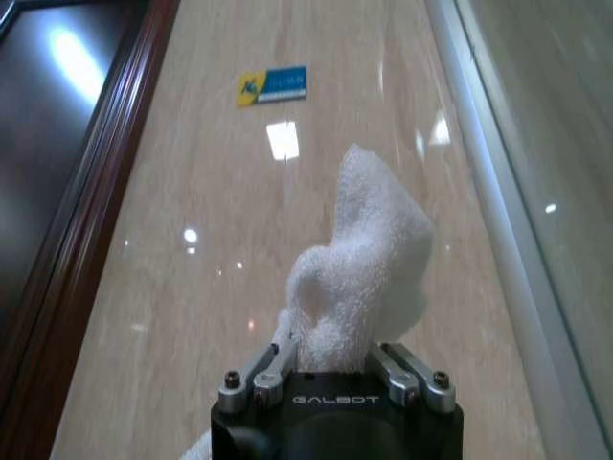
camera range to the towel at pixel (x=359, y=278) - 16 centimeters
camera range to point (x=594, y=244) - 34 centimeters
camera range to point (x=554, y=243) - 33 centimeters
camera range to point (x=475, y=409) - 30 centimeters
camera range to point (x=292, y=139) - 48 centimeters
